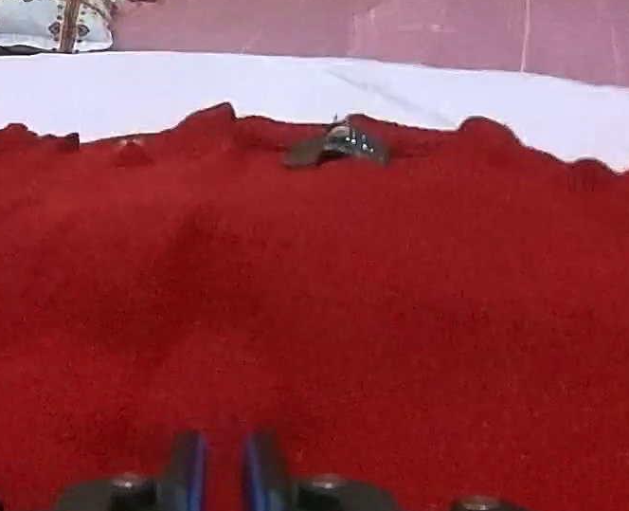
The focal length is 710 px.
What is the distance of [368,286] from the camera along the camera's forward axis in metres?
0.168

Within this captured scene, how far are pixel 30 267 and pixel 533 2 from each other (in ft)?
4.318

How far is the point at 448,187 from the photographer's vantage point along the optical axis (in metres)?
0.240

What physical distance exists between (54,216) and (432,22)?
1.094 m

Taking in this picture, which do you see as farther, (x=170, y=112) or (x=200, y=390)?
(x=170, y=112)

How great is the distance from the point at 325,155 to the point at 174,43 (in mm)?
1205

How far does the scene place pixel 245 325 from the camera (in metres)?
0.159

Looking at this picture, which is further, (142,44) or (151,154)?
(142,44)

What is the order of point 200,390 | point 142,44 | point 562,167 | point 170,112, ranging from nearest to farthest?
point 200,390 < point 562,167 < point 170,112 < point 142,44

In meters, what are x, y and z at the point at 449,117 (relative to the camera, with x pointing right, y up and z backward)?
(0.066, 0.067, -0.335)

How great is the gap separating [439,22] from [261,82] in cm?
89.3

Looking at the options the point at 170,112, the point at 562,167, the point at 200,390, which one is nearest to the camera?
the point at 200,390

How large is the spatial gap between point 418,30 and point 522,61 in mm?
203

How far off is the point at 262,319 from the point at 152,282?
0.033 meters

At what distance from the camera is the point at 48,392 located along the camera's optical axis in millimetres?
143

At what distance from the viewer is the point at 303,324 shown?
6.28 inches

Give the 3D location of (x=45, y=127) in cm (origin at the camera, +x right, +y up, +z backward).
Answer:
(-14.3, 7.0, -35.7)

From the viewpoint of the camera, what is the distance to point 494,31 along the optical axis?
1.133 meters

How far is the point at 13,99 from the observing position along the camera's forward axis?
39.5 cm

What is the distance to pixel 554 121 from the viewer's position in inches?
12.97

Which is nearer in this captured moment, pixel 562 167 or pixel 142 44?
pixel 562 167

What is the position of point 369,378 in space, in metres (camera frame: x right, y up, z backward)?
(0.012, -0.026, -0.150)

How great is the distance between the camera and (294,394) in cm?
14.5
